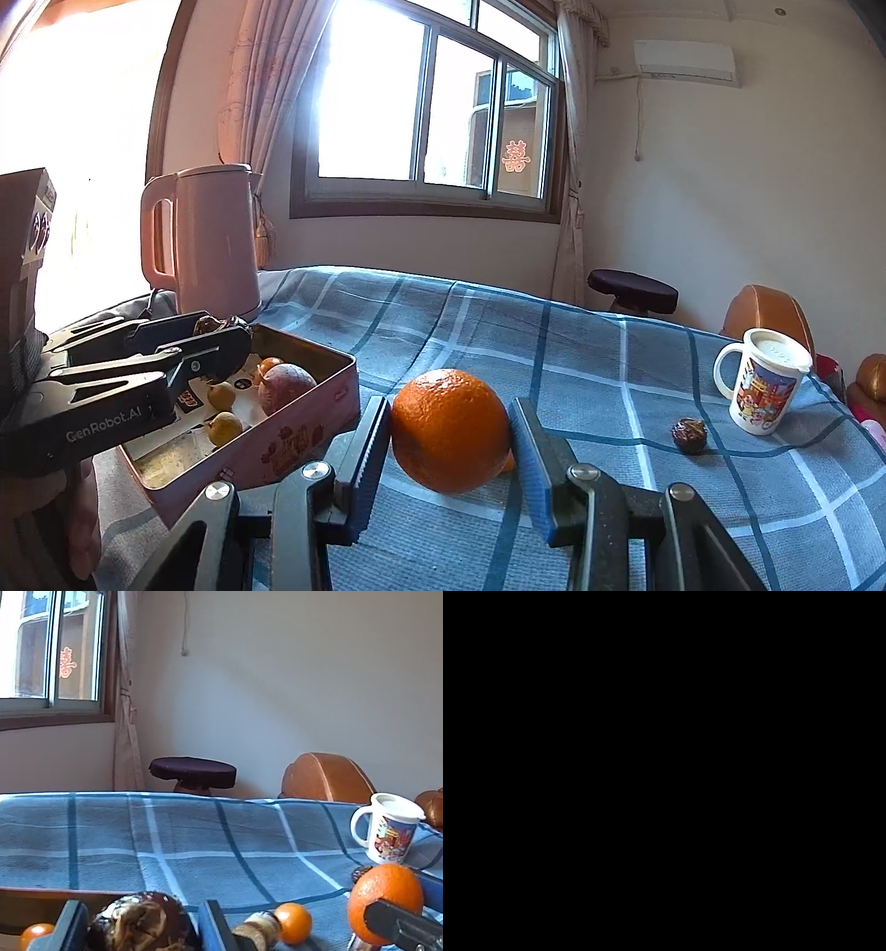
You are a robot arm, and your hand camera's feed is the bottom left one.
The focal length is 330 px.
What is the distance between the camera and the spot at pixel (393, 806)?
0.504 m

Which of these two is further from the camera: the spot at pixel (380, 831), the dark purple mangosteen at (143, 949)?
the spot at pixel (380, 831)

Judging by depth only, is the spot at pixel (10, 593) nearer to the viewer than the spot at pixel (297, 833)?
no

In this image, which is closer: the spot at pixel (237, 950) or the spot at pixel (107, 623)?
the spot at pixel (237, 950)

depth from camera for the spot at pixel (21, 670)
1.429 m

